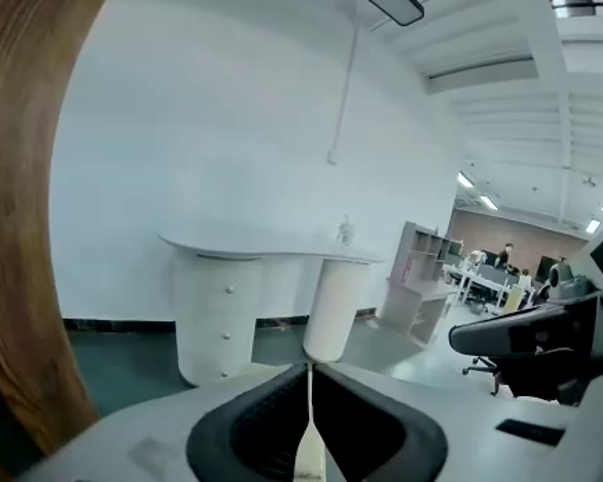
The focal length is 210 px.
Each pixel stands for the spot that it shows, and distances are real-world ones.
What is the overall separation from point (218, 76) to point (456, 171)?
2.628 meters

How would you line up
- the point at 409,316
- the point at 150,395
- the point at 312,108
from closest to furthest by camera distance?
1. the point at 150,395
2. the point at 312,108
3. the point at 409,316

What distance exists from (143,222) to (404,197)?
1991 millimetres

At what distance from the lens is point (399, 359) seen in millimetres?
1313

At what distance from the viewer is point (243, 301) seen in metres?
0.780

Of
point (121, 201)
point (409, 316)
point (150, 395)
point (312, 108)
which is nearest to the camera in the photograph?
point (150, 395)

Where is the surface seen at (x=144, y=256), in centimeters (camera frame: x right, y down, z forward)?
(-87.0, 7.2, 100.4)

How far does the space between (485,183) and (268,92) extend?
4.970 meters

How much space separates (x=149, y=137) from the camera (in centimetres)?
89.6

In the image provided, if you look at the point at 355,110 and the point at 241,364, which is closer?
the point at 241,364

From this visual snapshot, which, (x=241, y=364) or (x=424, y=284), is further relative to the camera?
(x=424, y=284)

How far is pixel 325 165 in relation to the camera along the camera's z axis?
1.389 metres

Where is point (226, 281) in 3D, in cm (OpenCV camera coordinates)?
(-27.0, 14.5, 71.9)

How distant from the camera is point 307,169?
1337mm

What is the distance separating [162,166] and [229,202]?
409 mm

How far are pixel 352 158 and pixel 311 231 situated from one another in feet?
2.048

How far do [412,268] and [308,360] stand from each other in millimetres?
1424

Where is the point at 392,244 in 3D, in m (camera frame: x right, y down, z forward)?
(0.858, 0.023, 1.870)

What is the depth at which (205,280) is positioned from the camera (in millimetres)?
701

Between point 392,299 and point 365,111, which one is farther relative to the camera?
point 392,299

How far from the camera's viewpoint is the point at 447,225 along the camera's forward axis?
2.305m

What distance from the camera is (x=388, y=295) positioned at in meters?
1.955

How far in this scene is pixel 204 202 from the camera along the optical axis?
1.103 meters
